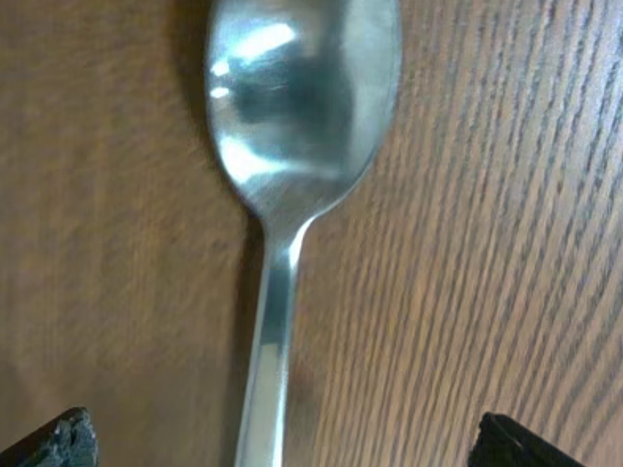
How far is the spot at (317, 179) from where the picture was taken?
12.1cm

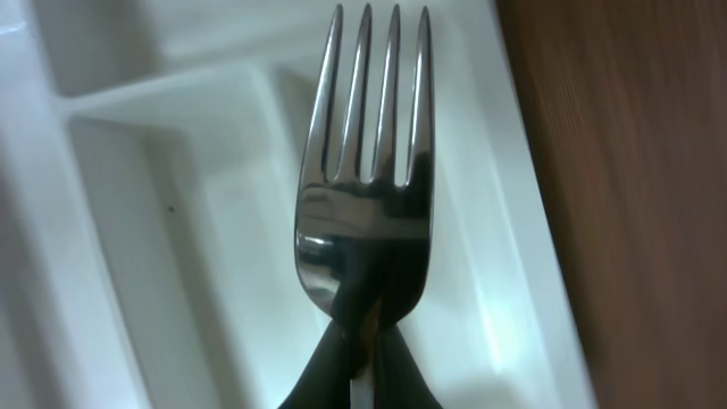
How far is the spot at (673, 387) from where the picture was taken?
25.4cm

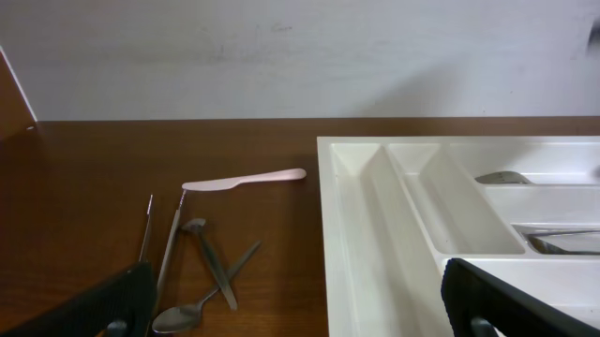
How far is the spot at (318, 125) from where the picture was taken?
59.7cm

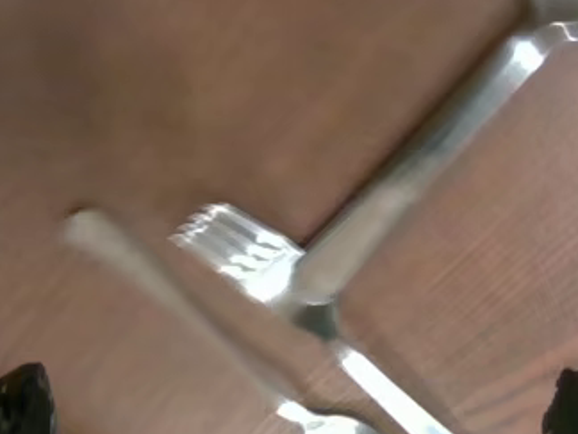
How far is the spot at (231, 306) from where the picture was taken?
24.0cm

